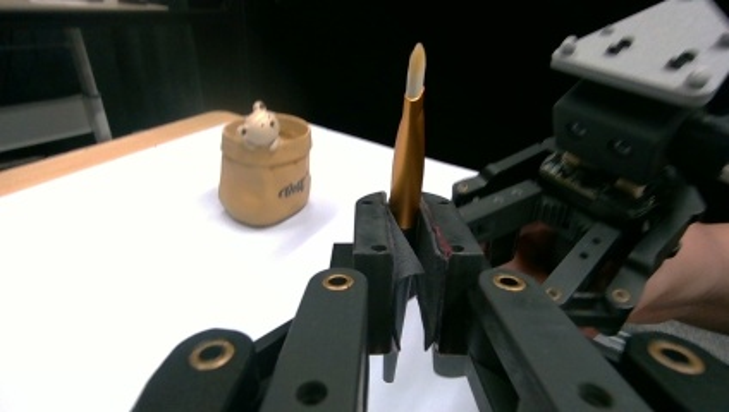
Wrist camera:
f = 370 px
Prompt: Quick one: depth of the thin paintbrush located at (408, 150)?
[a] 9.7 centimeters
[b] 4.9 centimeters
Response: a

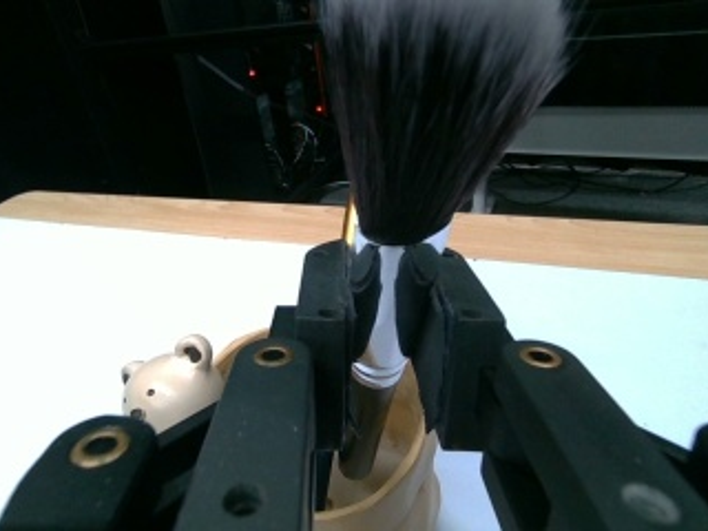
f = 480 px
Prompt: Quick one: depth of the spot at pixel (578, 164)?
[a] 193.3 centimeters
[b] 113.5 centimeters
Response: a

